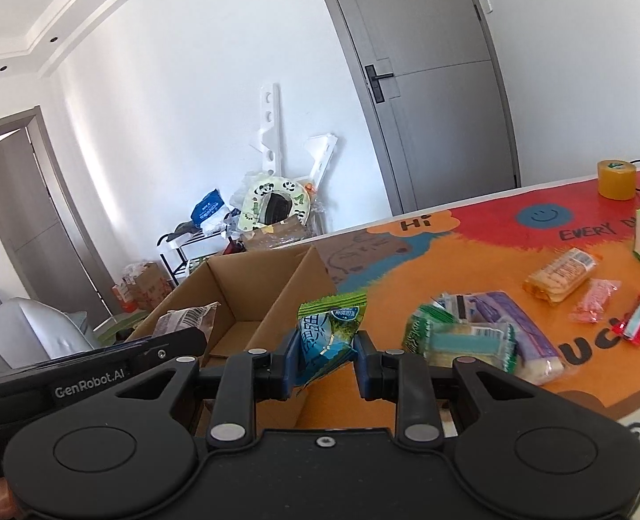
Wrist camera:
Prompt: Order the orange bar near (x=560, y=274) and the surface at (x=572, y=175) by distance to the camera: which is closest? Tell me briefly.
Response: Looks like the orange bar near (x=560, y=274).

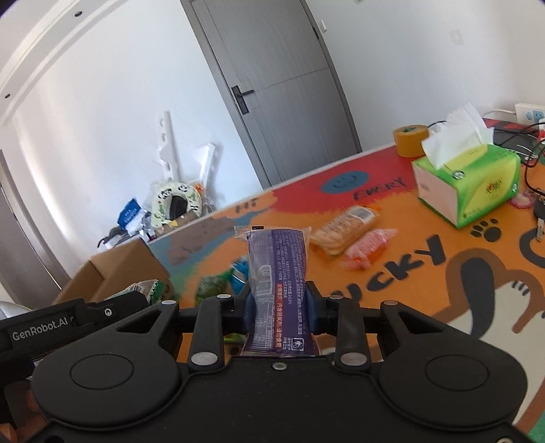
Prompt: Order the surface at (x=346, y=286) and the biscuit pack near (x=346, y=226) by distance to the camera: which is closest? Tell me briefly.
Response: Looks like the surface at (x=346, y=286).

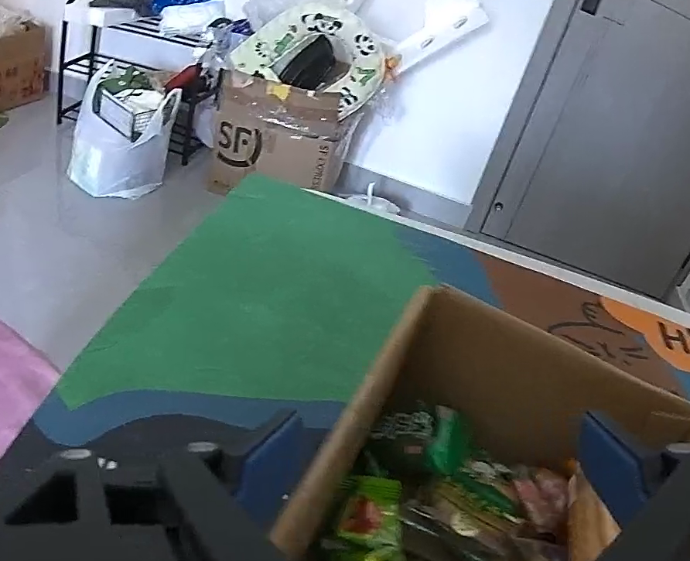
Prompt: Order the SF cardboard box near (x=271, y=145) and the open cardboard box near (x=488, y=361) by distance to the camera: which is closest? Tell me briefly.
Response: Looks like the open cardboard box.

